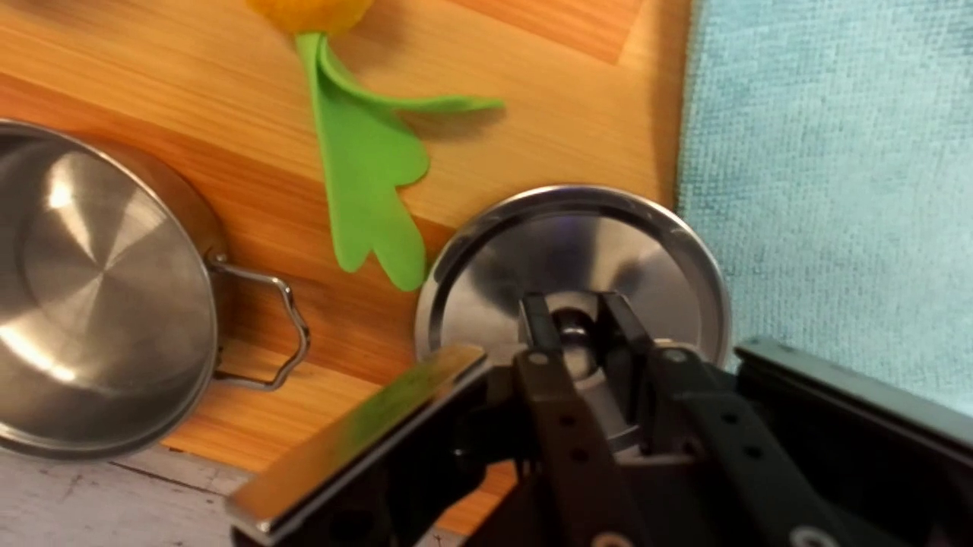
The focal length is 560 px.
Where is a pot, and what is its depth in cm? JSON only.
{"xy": [116, 268], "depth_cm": 17.7}
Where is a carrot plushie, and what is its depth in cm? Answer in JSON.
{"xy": [373, 150], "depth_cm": 15.7}
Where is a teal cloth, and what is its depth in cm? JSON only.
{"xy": [825, 160], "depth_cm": 16.0}
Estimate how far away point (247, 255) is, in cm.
17.9
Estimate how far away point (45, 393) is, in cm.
17.7
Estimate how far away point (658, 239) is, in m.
0.169
